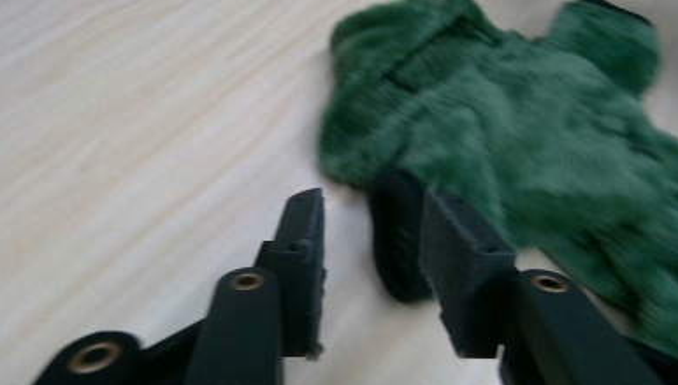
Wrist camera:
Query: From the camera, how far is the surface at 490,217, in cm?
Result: 15 centimetres
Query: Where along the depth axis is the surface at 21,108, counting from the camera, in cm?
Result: 20 centimetres
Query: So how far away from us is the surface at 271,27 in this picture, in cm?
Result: 25 centimetres
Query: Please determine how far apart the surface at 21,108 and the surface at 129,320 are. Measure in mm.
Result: 141 millimetres
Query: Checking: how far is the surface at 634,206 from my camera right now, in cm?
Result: 15 centimetres
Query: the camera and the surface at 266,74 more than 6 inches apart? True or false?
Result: true
